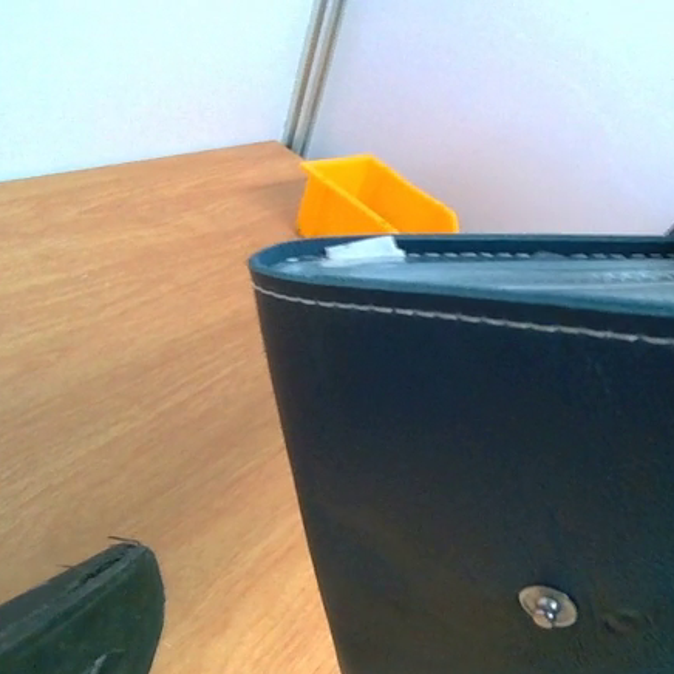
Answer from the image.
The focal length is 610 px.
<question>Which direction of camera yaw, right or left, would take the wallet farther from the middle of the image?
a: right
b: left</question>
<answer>b: left</answer>
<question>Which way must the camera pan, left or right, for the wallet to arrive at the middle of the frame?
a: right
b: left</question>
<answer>a: right</answer>
